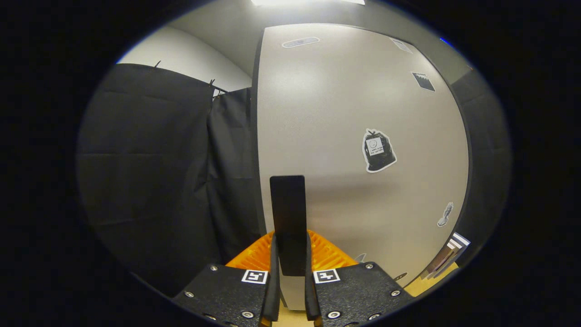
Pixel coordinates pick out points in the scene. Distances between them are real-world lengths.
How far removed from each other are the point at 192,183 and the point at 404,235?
1.054m

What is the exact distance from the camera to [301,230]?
0.131 metres

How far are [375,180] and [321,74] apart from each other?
15.4 centimetres

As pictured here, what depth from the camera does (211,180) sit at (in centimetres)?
92.3

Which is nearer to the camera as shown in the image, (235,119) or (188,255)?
(188,255)

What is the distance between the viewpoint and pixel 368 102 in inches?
5.37

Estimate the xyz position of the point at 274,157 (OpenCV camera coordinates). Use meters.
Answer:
(-0.020, -0.014, 0.153)

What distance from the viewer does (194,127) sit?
863 mm

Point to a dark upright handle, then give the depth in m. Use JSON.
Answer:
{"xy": [287, 222], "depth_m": 0.131}

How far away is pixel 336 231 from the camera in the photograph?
0.496ft

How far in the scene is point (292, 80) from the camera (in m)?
0.146

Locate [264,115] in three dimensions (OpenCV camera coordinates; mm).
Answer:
(-32, -69, 153)

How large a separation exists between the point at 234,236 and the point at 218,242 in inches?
6.43

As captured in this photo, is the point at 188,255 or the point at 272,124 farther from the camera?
the point at 188,255

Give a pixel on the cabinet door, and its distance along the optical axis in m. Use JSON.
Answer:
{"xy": [354, 136], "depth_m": 0.142}

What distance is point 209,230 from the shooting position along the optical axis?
824 millimetres

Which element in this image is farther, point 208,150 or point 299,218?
point 208,150

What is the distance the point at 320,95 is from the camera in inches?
5.65

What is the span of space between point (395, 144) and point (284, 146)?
124 mm
